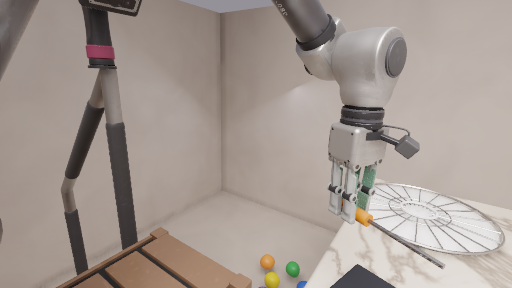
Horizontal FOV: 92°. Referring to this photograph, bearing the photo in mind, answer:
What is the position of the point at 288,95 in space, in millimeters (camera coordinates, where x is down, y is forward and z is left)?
(-384, 1964, -257)

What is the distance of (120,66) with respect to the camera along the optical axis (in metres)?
1.560

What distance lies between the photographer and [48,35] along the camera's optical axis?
1.247m

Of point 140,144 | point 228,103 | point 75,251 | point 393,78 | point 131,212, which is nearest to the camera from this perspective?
point 393,78

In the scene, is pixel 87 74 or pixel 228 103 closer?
pixel 87 74

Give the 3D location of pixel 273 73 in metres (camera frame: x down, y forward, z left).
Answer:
(-0.567, 1.997, -0.141)

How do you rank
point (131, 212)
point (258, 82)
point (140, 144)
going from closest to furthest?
1. point (131, 212)
2. point (140, 144)
3. point (258, 82)

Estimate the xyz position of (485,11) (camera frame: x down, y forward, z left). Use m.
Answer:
(-0.668, 1.252, -1.158)

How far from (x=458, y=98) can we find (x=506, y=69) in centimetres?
22.5

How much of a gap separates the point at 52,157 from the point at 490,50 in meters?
2.376

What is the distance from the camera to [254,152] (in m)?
2.277

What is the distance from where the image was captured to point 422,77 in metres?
1.454

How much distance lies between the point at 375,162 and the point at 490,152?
144.2cm

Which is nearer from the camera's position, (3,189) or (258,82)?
(3,189)

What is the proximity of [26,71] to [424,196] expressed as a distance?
6.118 feet

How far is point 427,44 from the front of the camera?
1409mm

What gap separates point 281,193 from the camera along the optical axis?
7.225ft

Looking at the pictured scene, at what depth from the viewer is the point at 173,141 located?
200.2 centimetres

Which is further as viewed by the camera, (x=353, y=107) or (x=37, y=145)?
(x=37, y=145)

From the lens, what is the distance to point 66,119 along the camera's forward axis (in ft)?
4.507

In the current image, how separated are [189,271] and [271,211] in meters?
1.866

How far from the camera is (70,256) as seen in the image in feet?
4.981

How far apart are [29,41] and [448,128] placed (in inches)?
88.66
